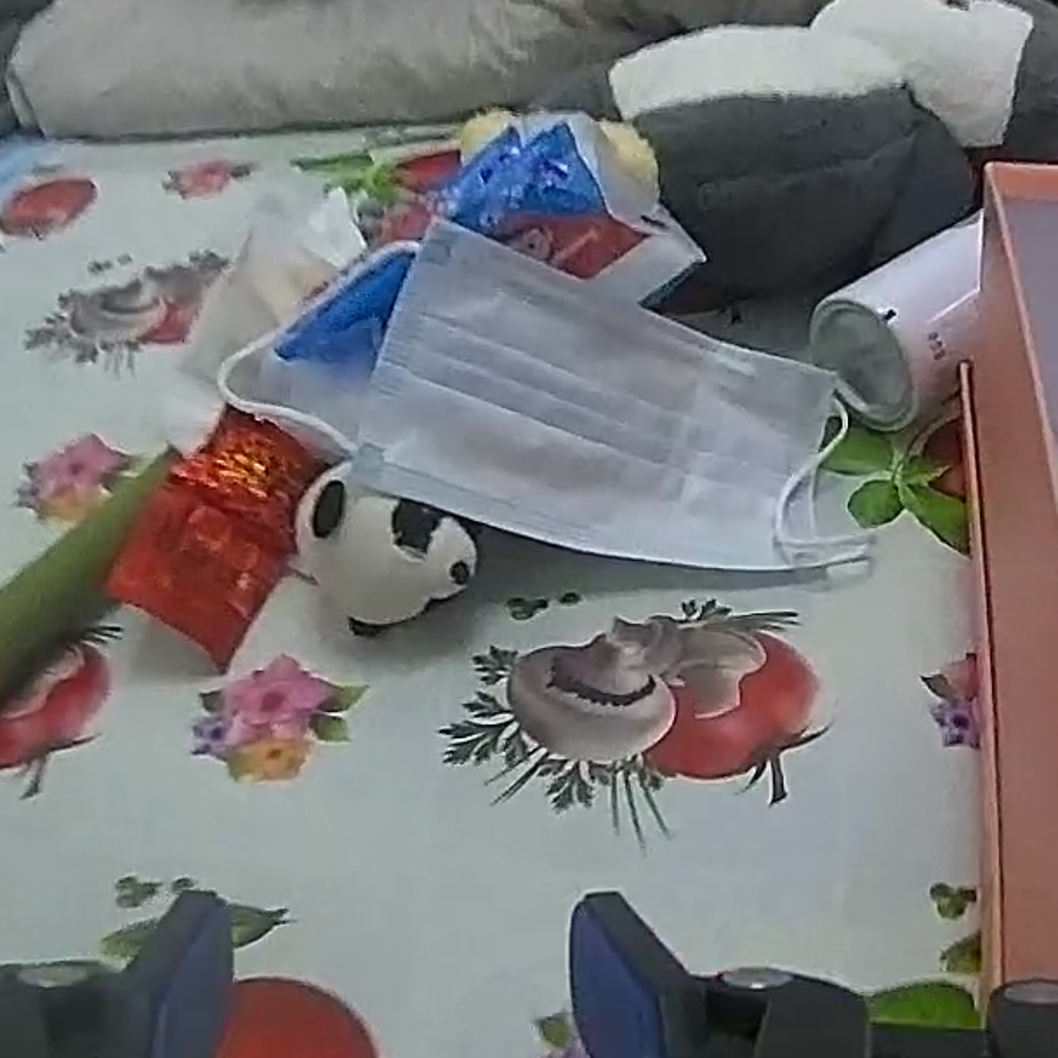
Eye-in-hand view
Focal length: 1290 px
Query: If the picture were mirrored top-to-bottom, would the grey-and-white plush toy then sit nearer the top edge than the pale blue face mask?
Result: No
Query: The arm nudges the grey-and-white plush toy directly toward the pale blue face mask. In which image direction does the grey-and-white plush toy move, right or left?
Result: Left
Query: Which edge should a side-to-side scan start from, right or left, if the pale blue face mask is meant to come after the grey-and-white plush toy?
Result: Right
